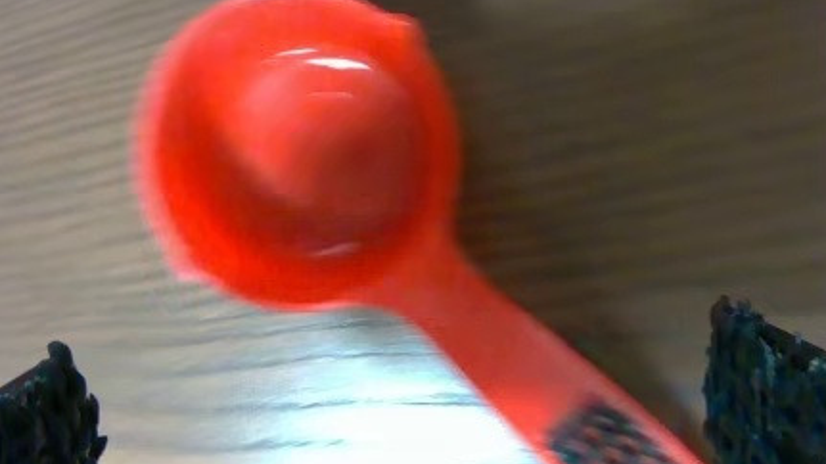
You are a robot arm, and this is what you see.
fingers to the scoop forward along the gripper's pointing direction (inches):
2.7
fingertip-to-scoop lateral offset (inches; positive means right):
-0.8
Cam-frame TCP up/down to face the scoop:
up
